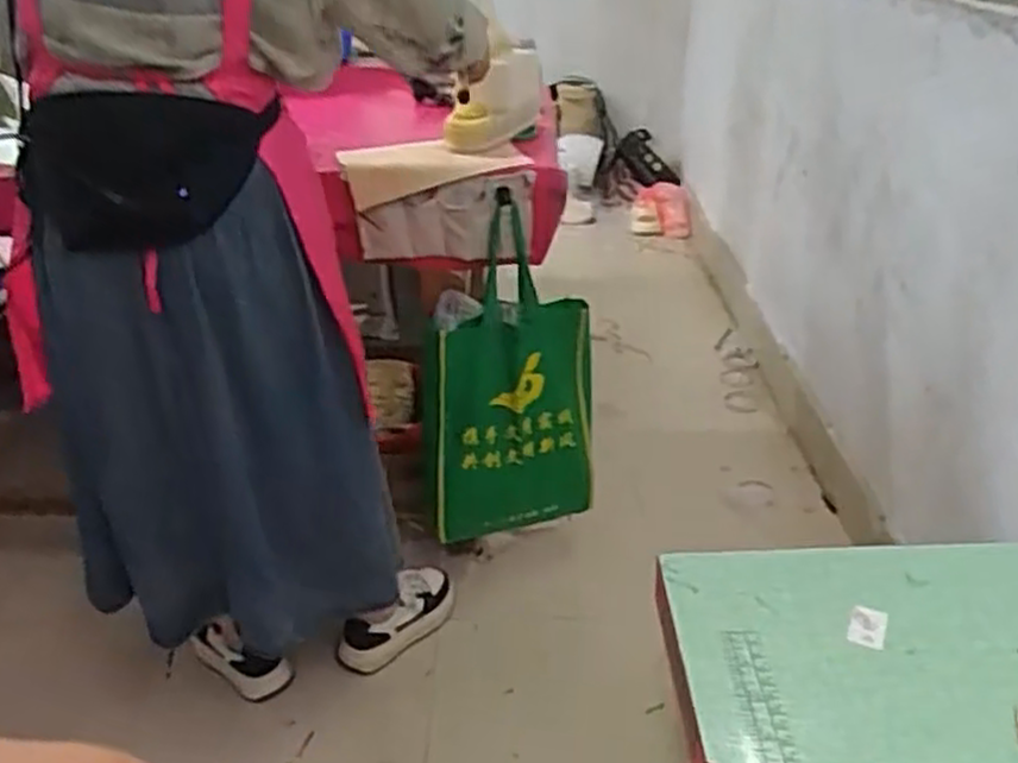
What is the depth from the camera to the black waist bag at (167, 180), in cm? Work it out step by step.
Edge pixels: (19, 161), (256, 161)
Real size parallel to the image plane ≈ 25.7 cm
Apparent size = 256 - 19 = 237 px
Focal length ≈ 890 px
Distance = focal length × real size / apparent size = 890 × 25.7 / 237 = 96.5 cm
